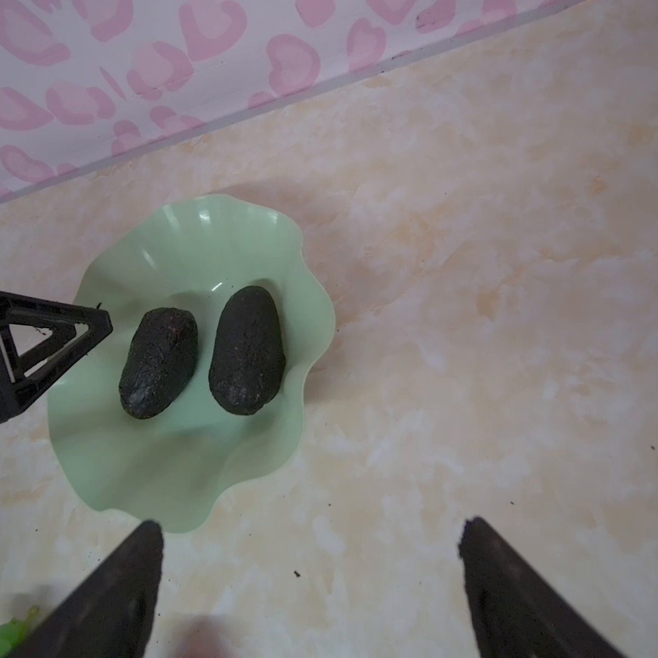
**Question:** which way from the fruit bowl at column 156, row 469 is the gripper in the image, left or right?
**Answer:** right

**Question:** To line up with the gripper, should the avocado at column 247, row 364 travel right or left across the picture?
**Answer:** right

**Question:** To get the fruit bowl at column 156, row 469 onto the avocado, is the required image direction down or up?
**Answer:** up

